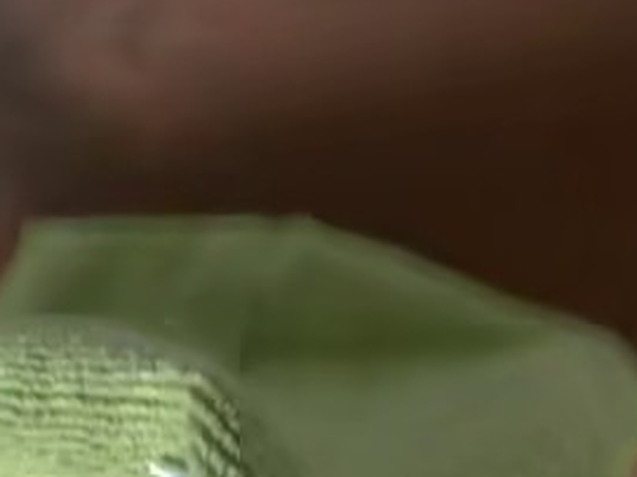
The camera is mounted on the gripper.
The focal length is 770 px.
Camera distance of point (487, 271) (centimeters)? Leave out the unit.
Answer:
28.0
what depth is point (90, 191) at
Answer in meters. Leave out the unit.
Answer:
0.365
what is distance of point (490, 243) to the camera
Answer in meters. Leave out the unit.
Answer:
0.282
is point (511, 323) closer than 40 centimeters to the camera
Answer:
yes
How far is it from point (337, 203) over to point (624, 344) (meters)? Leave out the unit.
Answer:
0.116
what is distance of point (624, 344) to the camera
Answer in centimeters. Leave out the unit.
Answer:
25.7
